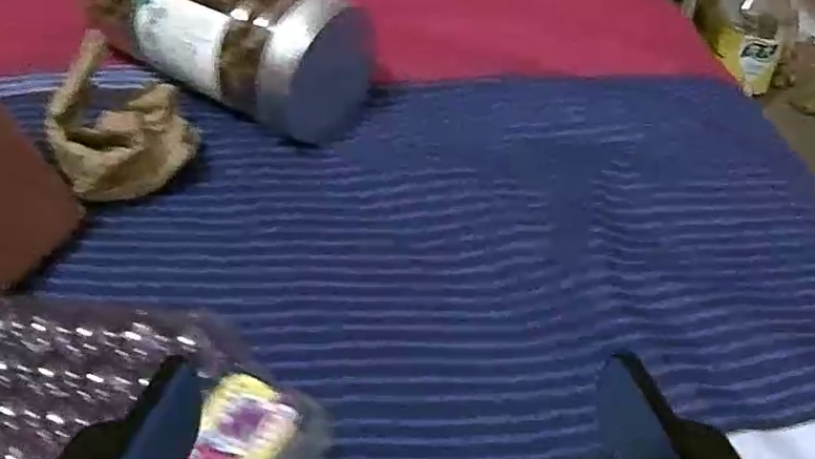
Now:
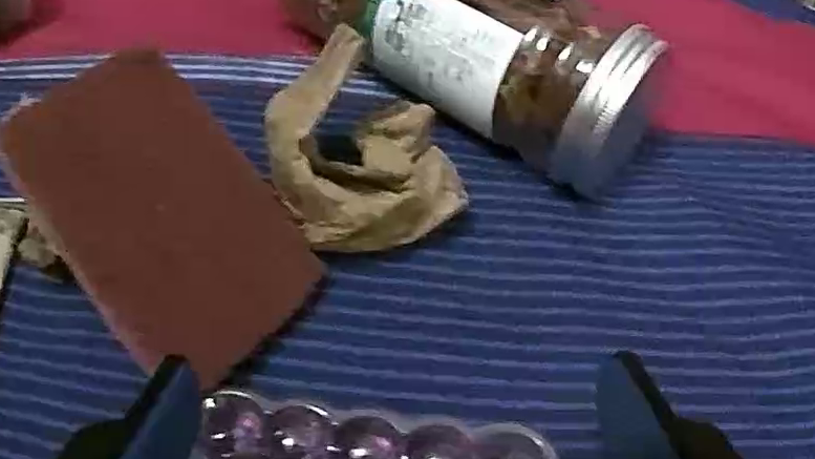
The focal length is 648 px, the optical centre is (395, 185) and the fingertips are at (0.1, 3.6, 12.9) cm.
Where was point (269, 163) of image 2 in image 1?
[47, 138]
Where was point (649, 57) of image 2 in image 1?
[328, 16]
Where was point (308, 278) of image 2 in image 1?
[71, 220]
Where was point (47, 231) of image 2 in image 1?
out of view
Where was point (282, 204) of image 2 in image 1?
[57, 168]
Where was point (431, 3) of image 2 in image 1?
[168, 4]
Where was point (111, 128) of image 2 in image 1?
out of view
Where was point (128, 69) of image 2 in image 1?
out of view
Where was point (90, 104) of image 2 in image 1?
out of view
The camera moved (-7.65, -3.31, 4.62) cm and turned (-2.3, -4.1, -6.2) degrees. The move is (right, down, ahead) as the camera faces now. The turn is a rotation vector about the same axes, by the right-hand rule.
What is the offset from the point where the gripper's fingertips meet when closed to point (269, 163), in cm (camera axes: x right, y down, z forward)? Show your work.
In image 1: (47, 138)
Lens distortion: too large to triangulate
Depth: about 17.0 cm
Right of the camera = (x - centre x) * depth / focal length = (269 - 395) * 17.0 / 648 = -3.3 cm
Down from the camera = (y - centre y) * depth / focal length = (163 - 185) * 17.0 / 648 = -0.6 cm
From the fingertips = (right, down, depth) - fingertips = (-3.3, -0.6, 17.0) - (0.1, 3.6, 12.9) = (-3.4, -4.2, 4.1) cm
Between the fingers? no
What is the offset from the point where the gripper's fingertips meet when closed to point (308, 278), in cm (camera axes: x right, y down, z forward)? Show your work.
In image 1: (71, 220)
Lens distortion: too large to triangulate
Depth: about 17.0 cm
Right of the camera = (x - centre x) * depth / focal length = (308 - 395) * 17.0 / 648 = -2.3 cm
Down from the camera = (y - centre y) * depth / focal length = (278 - 185) * 17.0 / 648 = 2.4 cm
From the fingertips = (right, down, depth) - fingertips = (-2.3, 2.4, 17.0) - (0.1, 3.6, 12.9) = (-2.4, -1.2, 4.1) cm
Between the fingers? no
